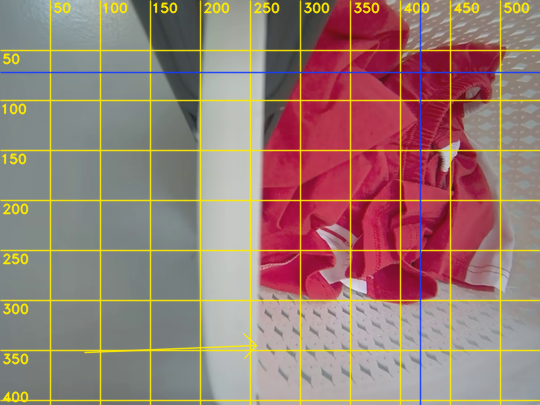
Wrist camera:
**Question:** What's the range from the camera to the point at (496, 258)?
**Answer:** 26.4 centimetres.

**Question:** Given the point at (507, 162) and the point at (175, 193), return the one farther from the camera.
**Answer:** The point at (507, 162).

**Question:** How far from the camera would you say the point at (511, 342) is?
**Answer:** 20.5 centimetres.

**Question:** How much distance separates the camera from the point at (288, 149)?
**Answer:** 16.4 centimetres.

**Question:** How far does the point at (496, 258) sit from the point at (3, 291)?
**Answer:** 38.0 centimetres.

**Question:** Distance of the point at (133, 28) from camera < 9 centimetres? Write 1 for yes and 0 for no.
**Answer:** 0

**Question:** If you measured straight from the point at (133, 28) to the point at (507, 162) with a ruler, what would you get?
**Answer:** 33.6 centimetres.

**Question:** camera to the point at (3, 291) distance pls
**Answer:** 16.6 centimetres.

